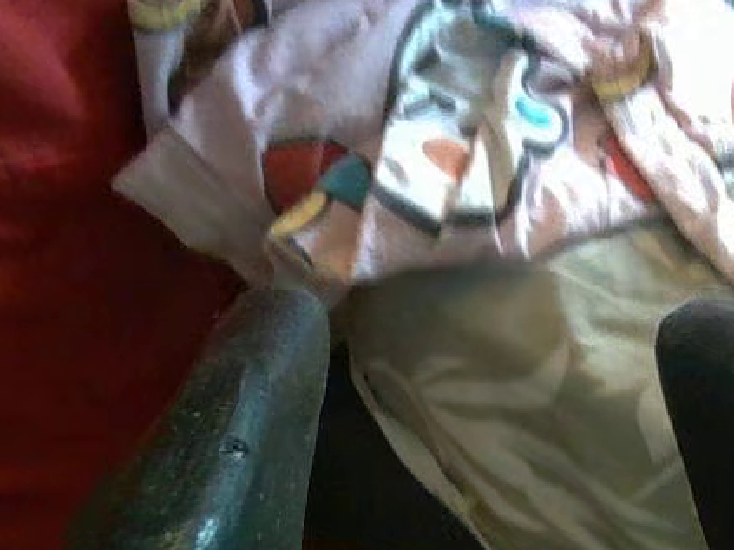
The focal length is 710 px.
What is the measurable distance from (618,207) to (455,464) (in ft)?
0.69

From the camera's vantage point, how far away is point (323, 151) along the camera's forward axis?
1.477 feet

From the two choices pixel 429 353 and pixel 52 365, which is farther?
pixel 52 365

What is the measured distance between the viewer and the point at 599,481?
0.40 meters

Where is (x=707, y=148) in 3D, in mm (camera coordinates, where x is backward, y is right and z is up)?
(-432, 218, 82)

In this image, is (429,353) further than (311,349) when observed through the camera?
Yes

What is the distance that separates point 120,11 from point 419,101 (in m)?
0.19

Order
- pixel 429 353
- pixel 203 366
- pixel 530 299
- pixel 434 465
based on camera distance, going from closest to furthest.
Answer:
pixel 203 366
pixel 530 299
pixel 429 353
pixel 434 465

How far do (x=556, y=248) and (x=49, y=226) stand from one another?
1.075 feet

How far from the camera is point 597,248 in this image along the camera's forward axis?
16.11 inches

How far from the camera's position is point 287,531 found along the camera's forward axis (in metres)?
0.08

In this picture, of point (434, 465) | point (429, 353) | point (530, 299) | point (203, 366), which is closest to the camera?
point (203, 366)

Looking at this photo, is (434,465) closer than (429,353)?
No

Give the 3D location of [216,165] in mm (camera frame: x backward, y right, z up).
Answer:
(-449, -92, 67)

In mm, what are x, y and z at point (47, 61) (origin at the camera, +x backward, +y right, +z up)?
(-427, -182, 122)

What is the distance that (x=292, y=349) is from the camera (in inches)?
3.26

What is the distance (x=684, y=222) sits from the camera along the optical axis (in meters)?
0.40

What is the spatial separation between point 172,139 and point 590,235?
10.27 inches

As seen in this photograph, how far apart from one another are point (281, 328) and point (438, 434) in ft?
1.36

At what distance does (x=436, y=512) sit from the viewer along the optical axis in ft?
1.77

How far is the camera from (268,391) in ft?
0.23

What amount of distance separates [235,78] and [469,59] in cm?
15.1

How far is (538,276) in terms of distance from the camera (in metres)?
0.41
